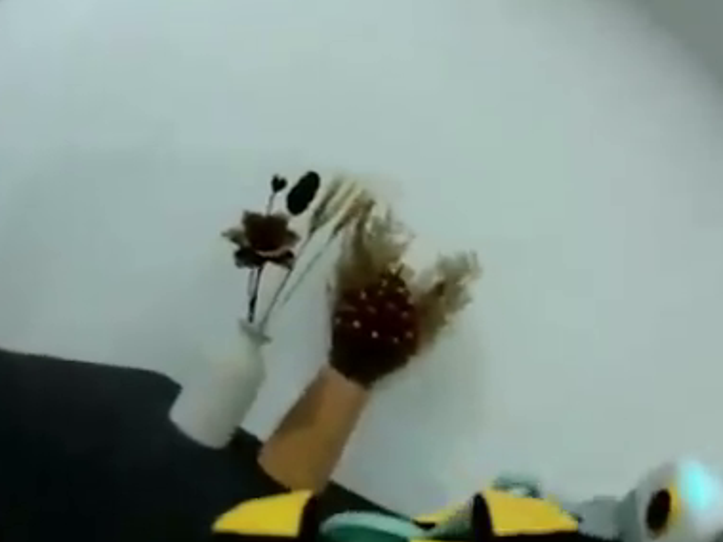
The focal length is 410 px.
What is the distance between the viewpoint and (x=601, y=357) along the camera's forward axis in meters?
0.58

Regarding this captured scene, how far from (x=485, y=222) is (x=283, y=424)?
17.31 inches

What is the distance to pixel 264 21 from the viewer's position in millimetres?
735

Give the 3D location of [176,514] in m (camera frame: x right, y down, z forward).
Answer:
(-0.123, 0.151, 0.203)

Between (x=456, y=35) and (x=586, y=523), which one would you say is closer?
(x=586, y=523)

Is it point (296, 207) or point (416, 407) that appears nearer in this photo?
point (296, 207)

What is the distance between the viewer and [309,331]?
574 millimetres

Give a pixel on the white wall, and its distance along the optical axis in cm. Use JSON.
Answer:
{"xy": [533, 128], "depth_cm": 69.2}

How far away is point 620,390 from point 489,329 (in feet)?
0.91

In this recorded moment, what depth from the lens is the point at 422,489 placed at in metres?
0.52

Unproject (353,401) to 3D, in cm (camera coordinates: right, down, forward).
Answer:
(-1.0, 13.9, 41.4)

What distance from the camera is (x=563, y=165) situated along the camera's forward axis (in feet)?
2.21

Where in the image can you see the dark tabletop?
(18, 453)

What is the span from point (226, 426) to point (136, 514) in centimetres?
20.9

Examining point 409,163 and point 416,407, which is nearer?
point 416,407

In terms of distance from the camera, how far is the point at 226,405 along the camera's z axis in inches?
14.91

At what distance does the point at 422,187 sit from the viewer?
0.64 meters

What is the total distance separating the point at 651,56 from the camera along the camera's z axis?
2.679 ft

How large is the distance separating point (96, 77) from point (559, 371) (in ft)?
3.66
